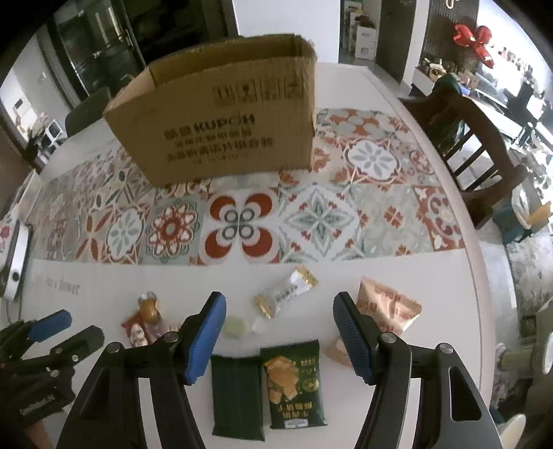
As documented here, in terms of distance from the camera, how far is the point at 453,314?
16.7 centimetres

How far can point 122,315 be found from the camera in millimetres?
195

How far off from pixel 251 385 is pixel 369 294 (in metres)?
0.131

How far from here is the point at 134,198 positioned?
0.893 feet

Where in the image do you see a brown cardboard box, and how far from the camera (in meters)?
[221, 117], 0.179 meters

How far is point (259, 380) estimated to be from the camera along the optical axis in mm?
158

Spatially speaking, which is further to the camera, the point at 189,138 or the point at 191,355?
the point at 189,138

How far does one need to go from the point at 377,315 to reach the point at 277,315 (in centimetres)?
9.0

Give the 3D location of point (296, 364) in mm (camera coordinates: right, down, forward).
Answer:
(14, 108, 159)

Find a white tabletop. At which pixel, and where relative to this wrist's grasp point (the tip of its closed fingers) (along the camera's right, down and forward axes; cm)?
(345, 82), offset (15.2, -39.6, 25.2)

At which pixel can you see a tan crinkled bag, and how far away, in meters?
(386, 307), 0.155 meters

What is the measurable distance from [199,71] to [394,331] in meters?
0.392

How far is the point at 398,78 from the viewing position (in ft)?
5.883

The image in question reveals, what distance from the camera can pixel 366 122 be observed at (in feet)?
1.002

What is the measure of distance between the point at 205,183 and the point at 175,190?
0.150 feet

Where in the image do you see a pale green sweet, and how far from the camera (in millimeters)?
(235,325), 186 millimeters

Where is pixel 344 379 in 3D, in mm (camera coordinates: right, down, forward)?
(58, 129, 156)

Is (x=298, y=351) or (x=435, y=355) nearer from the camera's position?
(x=435, y=355)

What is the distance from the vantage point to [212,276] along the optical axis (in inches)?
8.29

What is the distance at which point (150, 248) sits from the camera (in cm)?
23.1
